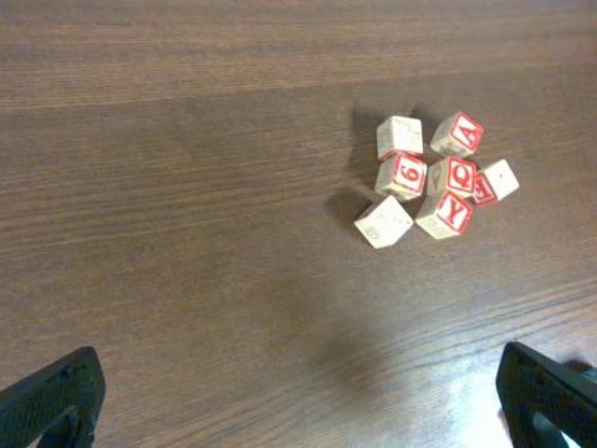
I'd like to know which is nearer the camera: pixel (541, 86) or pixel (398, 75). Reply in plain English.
Pixel (398, 75), it seems.
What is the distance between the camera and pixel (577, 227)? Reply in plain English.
Close to 436 mm.
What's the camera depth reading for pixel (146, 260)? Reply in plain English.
Maybe 298 mm.
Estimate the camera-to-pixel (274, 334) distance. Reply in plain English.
Depth: 315 mm.
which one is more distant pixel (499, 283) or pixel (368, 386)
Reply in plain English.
That would be pixel (499, 283).
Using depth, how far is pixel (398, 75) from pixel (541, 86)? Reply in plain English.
Approximately 193 mm.
